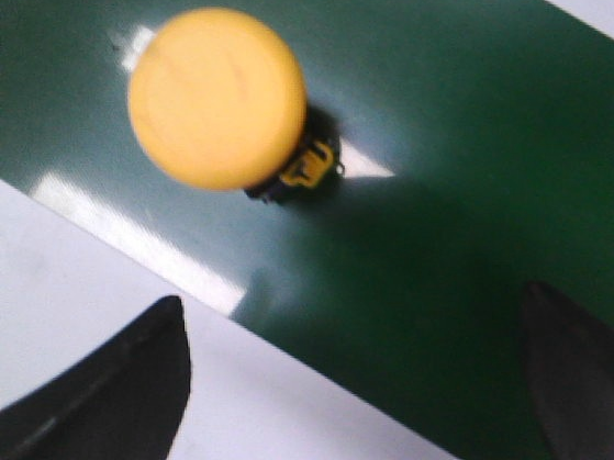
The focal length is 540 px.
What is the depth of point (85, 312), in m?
0.257
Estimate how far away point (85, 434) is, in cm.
7.3
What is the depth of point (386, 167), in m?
0.188
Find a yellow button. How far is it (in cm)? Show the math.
Pixel: (218, 87)
Endpoints: (145, 51), (292, 150)
Apparent size = sqrt((292 - 145)^2 + (150 - 51)^2) = 177 px
Actual size ≈ 3.9 cm
Distance = focal length * actual size / apparent size = 540 * 3.9 / 177 = 11.9 cm
